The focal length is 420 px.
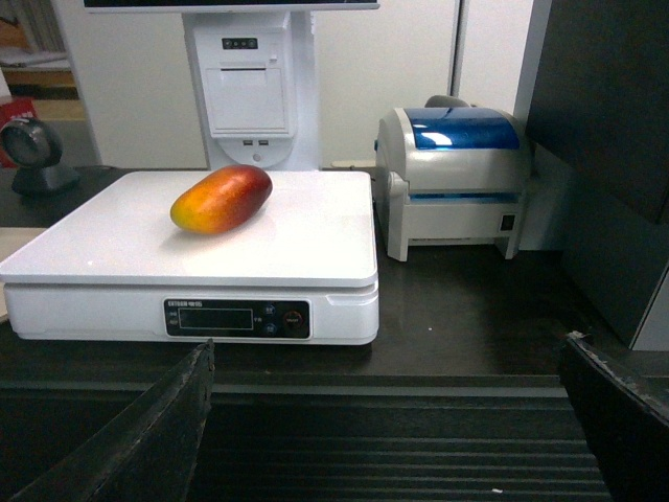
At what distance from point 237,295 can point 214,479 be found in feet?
0.716

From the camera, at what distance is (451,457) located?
0.432 meters

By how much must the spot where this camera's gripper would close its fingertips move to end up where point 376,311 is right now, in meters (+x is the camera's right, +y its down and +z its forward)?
(0.023, 0.026, 0.309)

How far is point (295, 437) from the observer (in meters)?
0.420

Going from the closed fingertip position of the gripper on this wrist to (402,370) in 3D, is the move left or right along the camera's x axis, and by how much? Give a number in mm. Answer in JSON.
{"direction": "right", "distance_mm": 46}

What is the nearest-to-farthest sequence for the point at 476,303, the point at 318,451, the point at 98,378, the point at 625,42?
the point at 625,42 < the point at 98,378 < the point at 318,451 < the point at 476,303

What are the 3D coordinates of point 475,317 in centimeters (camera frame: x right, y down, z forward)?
(14.2, 6.1, 45.6)

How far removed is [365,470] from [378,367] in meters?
0.132

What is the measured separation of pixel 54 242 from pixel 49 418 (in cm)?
17.4

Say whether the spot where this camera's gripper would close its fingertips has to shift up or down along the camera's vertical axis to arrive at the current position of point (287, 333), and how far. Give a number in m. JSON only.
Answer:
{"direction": "down", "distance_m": 0.045}

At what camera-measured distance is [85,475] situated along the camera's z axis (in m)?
0.063

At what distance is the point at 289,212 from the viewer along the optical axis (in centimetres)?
49.2

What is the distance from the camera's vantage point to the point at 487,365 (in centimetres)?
39.5

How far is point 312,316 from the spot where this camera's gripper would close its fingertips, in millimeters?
292

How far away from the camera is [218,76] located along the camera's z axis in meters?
0.588

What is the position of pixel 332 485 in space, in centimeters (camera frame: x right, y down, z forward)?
(-1.1, 24.3, 45.4)

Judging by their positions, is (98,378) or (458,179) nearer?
(98,378)

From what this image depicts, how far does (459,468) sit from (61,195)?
31.72 inches

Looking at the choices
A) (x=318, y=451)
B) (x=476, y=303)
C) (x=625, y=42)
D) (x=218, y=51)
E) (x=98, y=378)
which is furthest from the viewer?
(x=218, y=51)

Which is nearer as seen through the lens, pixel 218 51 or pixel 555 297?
pixel 555 297

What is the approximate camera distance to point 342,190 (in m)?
0.555

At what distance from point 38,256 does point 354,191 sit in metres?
0.353

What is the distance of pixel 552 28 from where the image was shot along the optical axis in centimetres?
43.9

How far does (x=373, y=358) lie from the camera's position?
402 millimetres

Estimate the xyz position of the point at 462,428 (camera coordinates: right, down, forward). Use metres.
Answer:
(0.117, 0.165, 0.414)

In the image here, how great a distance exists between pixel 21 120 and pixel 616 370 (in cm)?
95.5
